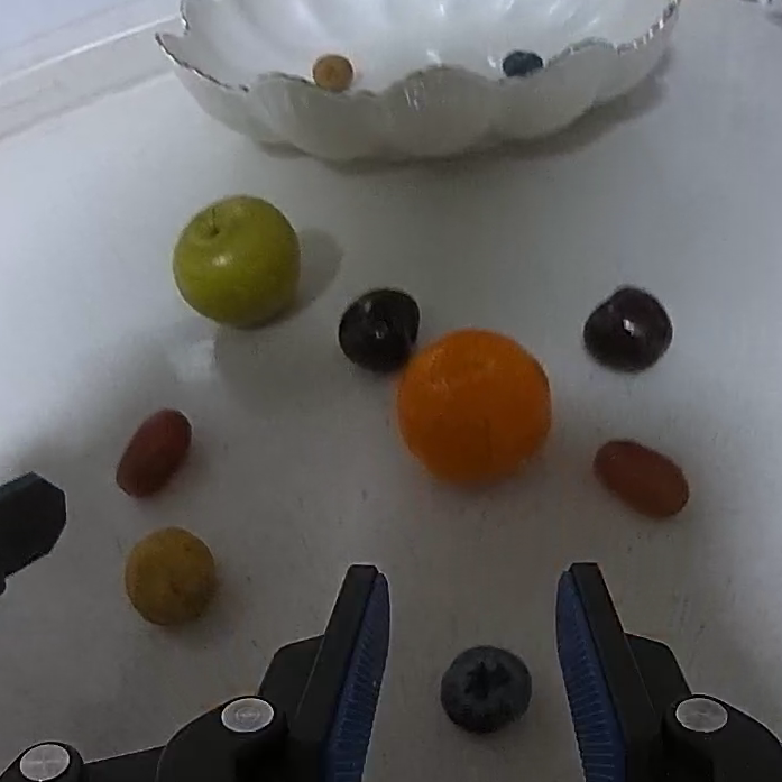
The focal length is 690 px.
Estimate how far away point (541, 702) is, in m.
0.165
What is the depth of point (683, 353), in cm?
23.6
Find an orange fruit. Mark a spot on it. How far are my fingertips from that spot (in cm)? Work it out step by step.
Where the fingertips would meet: at (478, 589), depth ≈ 12.9 cm
Orange fruit: at (471, 404), depth ≈ 19.0 cm
Ahead = object depth - fingertip depth = 19.0 - 12.9 = 6.1 cm
Right of the fingertips ≈ -0.1 cm
Down from the fingertips ≈ -3.5 cm
Total distance = sqrt(ahead^2 + right^2 + down^2) = sqrt(6.1^2 + (-0.1)^2 + (-3.5)^2) = 7.0 cm
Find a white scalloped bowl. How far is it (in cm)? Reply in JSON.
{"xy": [421, 9], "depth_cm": 42.2}
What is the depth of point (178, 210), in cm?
31.7
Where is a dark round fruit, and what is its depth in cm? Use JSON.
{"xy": [484, 693], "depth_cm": 15.5}
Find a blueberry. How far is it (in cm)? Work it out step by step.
Pixel: (627, 333)
Opposite edges: (597, 360), (661, 304)
Apparent size = sqrt((661 - 597)^2 + (360 - 304)^2) = 85 px
True size ≈ 2.8 cm
Distance from the camera = focal length * true size / apparent size = 690 * 2.8 / 85 = 22.7 cm
